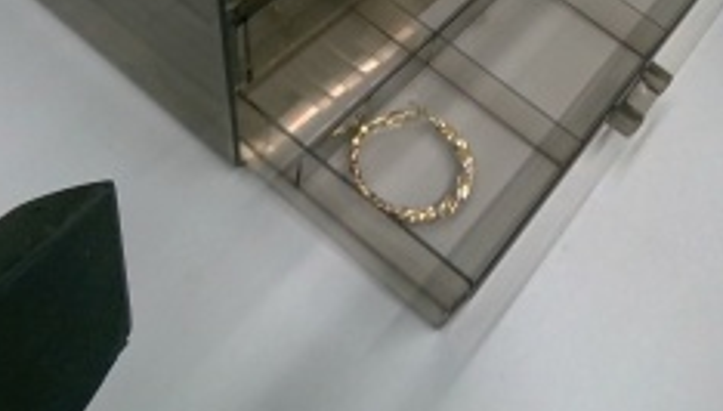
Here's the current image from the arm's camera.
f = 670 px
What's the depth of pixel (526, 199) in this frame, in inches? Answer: Roughly 9.4 inches.
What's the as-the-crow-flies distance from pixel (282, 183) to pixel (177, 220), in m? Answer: Somewhere around 0.036 meters.
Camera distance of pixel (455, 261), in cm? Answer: The depth is 22.7 centimeters.
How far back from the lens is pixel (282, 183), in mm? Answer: About 230 millimeters.
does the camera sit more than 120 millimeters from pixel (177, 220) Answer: Yes
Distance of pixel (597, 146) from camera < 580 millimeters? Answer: Yes
